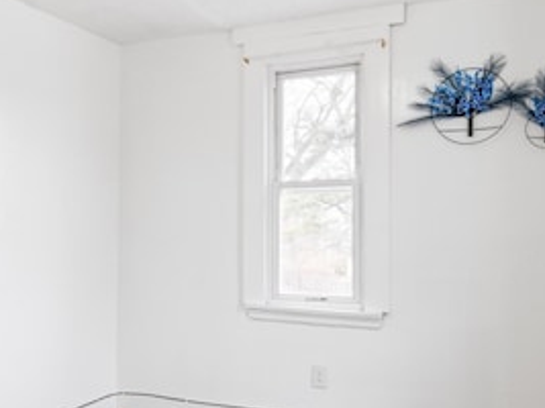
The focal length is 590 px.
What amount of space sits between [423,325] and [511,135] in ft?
3.65

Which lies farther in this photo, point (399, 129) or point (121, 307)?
point (121, 307)

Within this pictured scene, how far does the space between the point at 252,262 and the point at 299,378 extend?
76 cm

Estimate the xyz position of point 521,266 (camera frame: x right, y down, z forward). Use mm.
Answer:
(1290, 328, 3033)

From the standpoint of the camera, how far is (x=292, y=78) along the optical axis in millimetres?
3684

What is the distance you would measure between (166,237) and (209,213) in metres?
0.36

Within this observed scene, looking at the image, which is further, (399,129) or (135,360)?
(135,360)

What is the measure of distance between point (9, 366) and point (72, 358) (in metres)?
0.49

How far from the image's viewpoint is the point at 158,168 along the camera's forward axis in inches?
154

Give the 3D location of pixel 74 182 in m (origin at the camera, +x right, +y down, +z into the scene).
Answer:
(-1.23, -0.13, 3.64)

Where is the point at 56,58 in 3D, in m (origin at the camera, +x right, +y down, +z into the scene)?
(-1.29, -0.86, 3.52)

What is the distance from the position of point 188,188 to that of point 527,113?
6.73 ft

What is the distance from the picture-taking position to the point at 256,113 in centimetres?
365

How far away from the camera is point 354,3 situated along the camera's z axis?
331cm

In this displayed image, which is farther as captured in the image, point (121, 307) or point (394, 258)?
point (121, 307)

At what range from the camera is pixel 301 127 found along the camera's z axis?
365 cm

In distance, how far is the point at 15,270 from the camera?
10.5 ft

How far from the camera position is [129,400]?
3.90 m

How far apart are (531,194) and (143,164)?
7.87ft

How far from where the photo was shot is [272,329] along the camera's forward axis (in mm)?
3565

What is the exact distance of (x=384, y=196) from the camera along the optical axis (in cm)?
331
